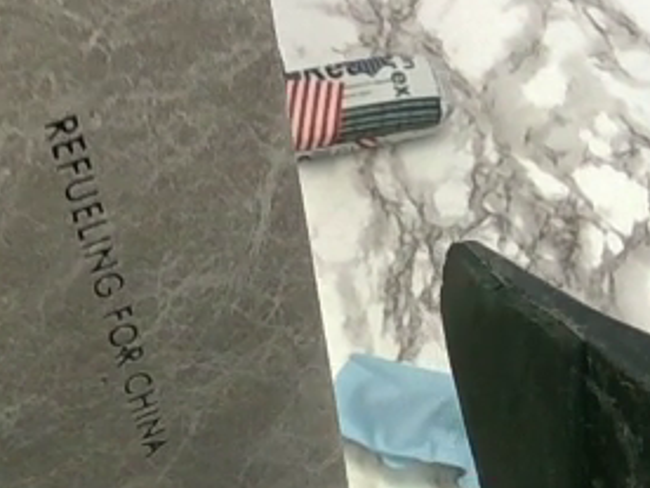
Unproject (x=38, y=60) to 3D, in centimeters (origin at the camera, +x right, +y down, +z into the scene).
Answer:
(-3.8, -2.4, 11.8)

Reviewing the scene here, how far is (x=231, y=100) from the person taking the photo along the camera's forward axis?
0.13 meters

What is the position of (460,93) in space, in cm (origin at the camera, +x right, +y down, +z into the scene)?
(9.8, -11.1, 68.9)

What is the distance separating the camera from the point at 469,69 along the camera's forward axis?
2.301 ft

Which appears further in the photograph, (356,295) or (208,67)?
(356,295)

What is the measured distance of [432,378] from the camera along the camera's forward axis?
0.55m

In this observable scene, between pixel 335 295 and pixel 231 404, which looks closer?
pixel 231 404

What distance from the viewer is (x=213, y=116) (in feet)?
0.44

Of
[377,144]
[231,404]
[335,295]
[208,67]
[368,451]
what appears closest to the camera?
[208,67]

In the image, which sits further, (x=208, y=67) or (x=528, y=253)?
(x=528, y=253)

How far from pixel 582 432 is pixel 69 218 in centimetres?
7.4

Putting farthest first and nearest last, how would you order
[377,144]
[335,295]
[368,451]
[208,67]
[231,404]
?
[377,144], [335,295], [368,451], [231,404], [208,67]

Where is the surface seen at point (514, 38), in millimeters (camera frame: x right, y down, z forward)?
(144, -158, 720)

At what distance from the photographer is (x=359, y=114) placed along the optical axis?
2.088ft

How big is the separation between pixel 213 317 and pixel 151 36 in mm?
49

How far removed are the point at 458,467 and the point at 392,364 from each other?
0.07m

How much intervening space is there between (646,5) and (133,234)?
68.5cm

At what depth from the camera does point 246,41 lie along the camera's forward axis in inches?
5.15

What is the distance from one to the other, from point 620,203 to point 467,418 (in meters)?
0.52

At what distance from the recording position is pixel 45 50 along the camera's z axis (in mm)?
118

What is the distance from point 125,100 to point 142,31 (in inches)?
0.40

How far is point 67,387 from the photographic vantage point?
0.481 ft

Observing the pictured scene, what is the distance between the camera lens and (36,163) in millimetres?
126
